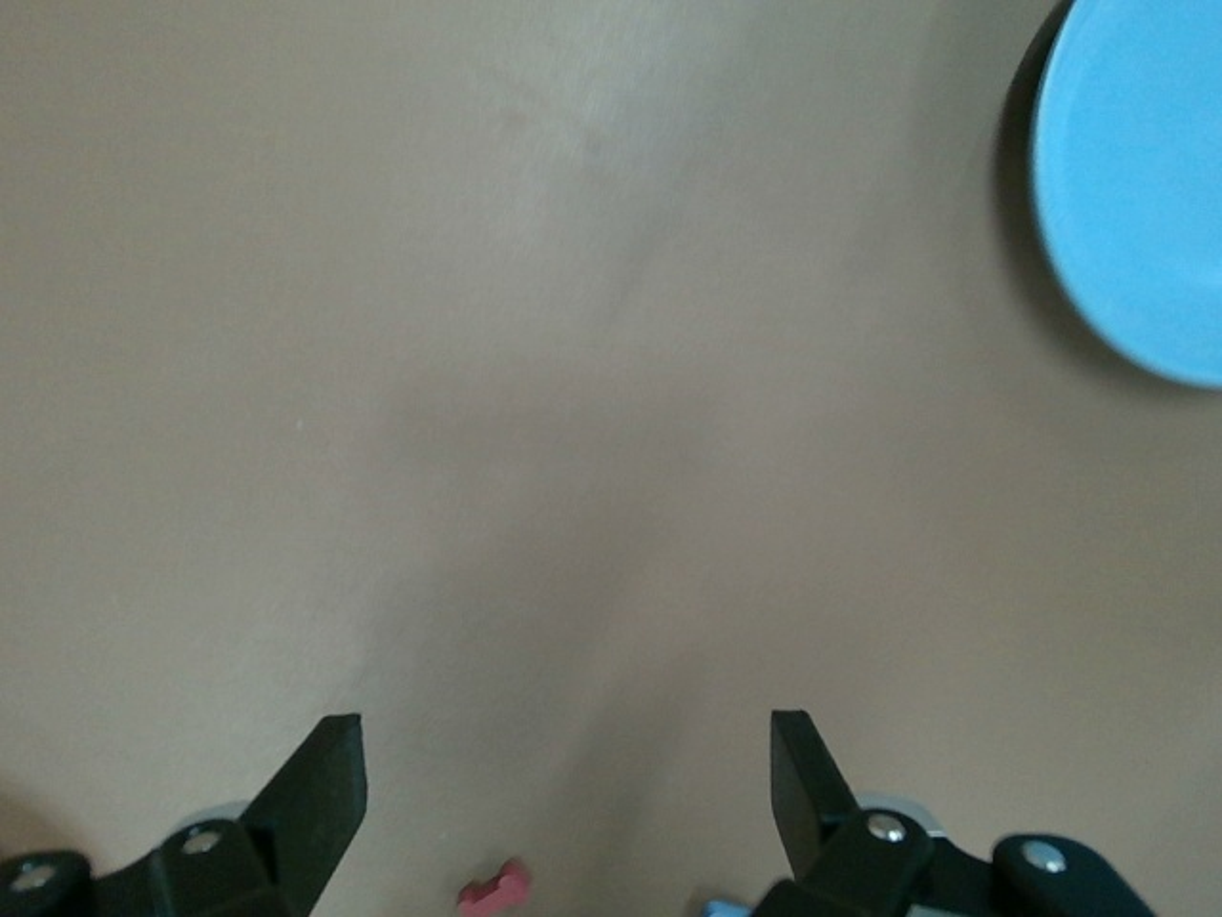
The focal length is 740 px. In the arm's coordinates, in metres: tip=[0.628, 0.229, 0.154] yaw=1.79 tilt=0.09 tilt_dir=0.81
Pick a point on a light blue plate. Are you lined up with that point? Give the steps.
Light blue plate: pixel (1146, 191)
Going straight down, the gripper lands at: (568, 531)
Gap right in the image ≈ 0.243 m
Gap up in the image ≈ 0.140 m
Image right, in the arm's axes = (cos(yaw), sin(yaw)) = (cos(1.79), sin(1.79)) = (-0.217, 0.976)
Image up, in the arm's axes = (-sin(yaw), cos(yaw)) = (-0.976, -0.217)
Move = gap right * image right + gap up * image up = 0.243 * (-0.217, 0.976) + 0.140 * (-0.976, -0.217) = (-0.189, 0.207) m
New position = tip + move = (0.628, 0.229) + (-0.189, 0.207) = (0.439, 0.436) m
Length of the move = sqrt((-0.189)^2 + 0.207^2) = 0.280 m
Lined up (within 0.02 m)? 0.280 >= 0.02, so no
